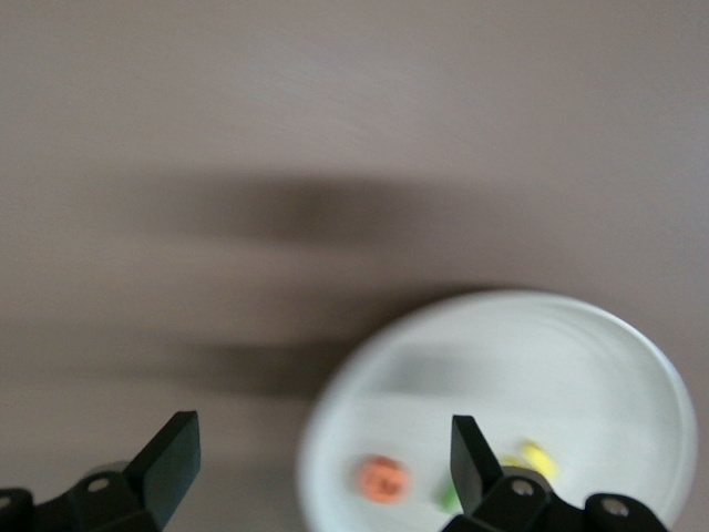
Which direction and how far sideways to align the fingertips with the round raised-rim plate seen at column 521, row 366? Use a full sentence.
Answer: The lateral shift required before the jaws line up with the round raised-rim plate seen at column 521, row 366 is 9.8 cm to the right.
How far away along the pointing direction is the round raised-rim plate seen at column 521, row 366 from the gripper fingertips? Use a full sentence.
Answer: The forward offset of the round raised-rim plate seen at column 521, row 366 from the gripper's fingertips along the tool axis is 6.2 cm.
